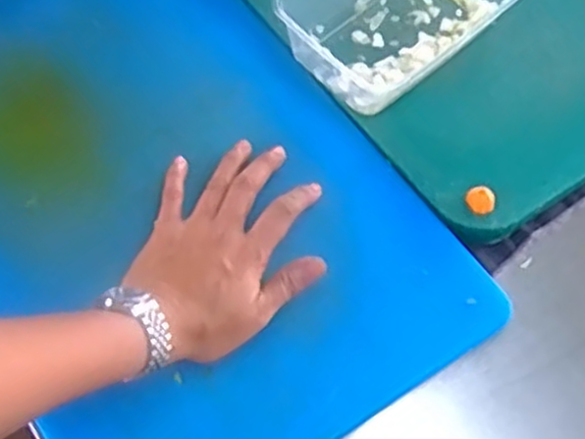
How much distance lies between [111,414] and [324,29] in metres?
0.332

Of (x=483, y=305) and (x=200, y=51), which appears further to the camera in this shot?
(x=200, y=51)

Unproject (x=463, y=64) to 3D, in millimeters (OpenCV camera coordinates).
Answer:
(124, -114, 589)

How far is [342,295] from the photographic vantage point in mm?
515

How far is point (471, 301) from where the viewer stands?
1.685ft

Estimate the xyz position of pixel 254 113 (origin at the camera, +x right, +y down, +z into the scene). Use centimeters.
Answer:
(-2.9, -7.8, 56.5)

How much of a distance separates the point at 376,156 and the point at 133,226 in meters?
0.179

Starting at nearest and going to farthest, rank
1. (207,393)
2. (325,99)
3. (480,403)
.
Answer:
(207,393) → (480,403) → (325,99)

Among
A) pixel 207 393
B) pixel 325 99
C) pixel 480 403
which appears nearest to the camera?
pixel 207 393

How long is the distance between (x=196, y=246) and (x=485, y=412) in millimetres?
220

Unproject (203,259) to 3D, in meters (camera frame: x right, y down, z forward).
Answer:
(-0.057, 0.026, 0.478)

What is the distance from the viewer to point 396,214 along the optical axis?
53.9 cm

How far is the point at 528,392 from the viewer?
0.527m

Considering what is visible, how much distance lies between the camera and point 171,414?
1.518 feet

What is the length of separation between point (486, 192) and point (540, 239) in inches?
2.26

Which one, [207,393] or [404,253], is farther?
[404,253]

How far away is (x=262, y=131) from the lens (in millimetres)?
558

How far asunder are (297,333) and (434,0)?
0.952ft

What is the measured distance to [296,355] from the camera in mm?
491

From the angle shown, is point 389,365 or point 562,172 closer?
point 389,365

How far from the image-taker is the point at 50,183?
523 mm

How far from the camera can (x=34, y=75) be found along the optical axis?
1.799ft

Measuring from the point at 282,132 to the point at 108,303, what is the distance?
198 mm
